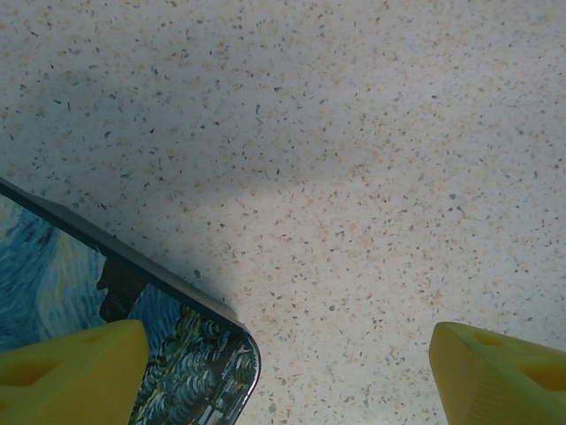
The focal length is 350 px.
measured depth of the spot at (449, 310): 8.5 in.
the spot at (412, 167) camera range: 8.8 in.
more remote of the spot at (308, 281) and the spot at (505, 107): The spot at (505, 107).
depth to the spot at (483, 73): 9.8 in.
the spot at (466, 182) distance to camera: 9.1 in.
